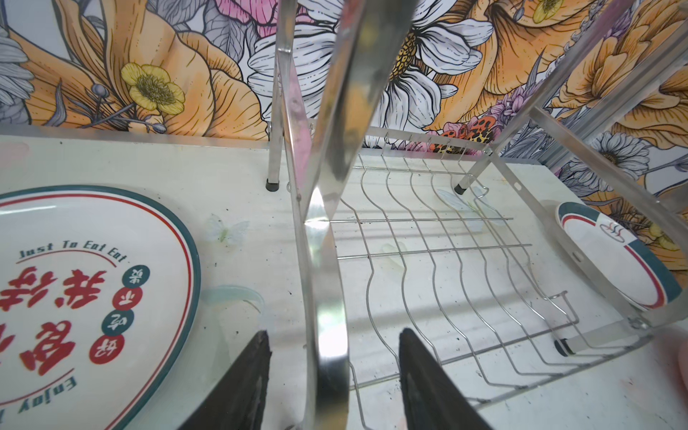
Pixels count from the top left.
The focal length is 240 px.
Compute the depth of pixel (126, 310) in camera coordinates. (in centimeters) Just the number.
18.2
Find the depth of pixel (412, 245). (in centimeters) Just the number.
30.2
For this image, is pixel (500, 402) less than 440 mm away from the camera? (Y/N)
Y.
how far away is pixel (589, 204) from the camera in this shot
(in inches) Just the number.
22.7
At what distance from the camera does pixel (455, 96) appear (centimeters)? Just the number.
41.7
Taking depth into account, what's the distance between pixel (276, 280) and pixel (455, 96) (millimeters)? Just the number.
405
